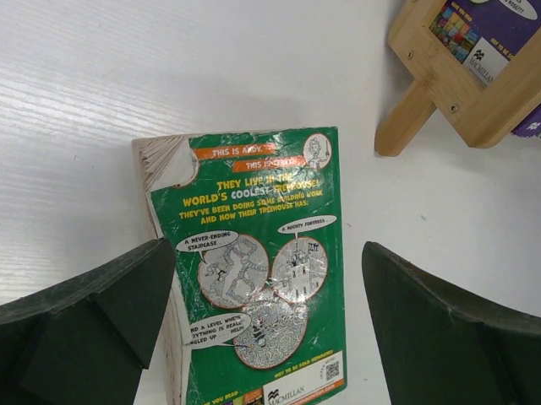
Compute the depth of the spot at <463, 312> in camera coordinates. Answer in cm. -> 7.4 centimeters or so.
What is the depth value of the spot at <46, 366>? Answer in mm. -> 71 millimeters from the camera.
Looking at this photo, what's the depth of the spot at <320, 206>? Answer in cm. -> 23.9 centimeters.
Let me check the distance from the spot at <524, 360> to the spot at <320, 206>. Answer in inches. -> Roughly 7.6 inches.
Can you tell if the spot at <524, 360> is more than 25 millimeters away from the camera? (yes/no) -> Yes
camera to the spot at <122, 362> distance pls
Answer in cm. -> Maybe 10.4 centimeters.
